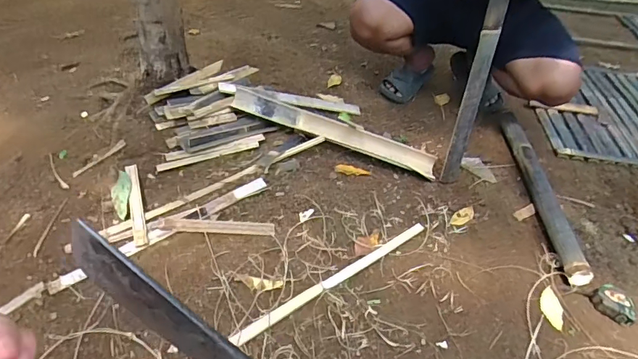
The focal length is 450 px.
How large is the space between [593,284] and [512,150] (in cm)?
52.2

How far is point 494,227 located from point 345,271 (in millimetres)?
435

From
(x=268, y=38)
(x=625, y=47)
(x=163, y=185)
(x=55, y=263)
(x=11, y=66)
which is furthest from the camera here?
(x=625, y=47)

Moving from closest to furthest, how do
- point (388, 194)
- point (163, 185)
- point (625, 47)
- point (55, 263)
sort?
1. point (55, 263)
2. point (163, 185)
3. point (388, 194)
4. point (625, 47)

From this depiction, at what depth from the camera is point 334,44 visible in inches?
78.79

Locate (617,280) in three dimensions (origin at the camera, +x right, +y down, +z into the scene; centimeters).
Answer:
(70.3, 23.9, 107.0)

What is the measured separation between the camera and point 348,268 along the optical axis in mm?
1011

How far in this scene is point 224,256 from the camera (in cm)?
96.5

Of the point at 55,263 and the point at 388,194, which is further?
the point at 388,194

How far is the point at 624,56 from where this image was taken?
2195 millimetres

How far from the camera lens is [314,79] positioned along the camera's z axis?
1.626 meters

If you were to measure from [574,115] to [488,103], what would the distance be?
1.096ft

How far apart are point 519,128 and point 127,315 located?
1.283 m

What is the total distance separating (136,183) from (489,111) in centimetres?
127.6

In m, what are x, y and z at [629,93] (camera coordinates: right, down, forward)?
(1.342, -0.372, 1.963)

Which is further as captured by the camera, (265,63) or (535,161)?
(265,63)

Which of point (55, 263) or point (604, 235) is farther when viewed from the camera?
point (604, 235)

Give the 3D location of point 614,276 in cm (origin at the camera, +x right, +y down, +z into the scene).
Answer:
(70.3, 23.1, 107.9)

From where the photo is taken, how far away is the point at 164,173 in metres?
1.120

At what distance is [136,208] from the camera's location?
1.023 metres

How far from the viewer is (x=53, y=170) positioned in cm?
113.5

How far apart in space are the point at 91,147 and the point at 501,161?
119.4 centimetres

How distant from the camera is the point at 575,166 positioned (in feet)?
4.742
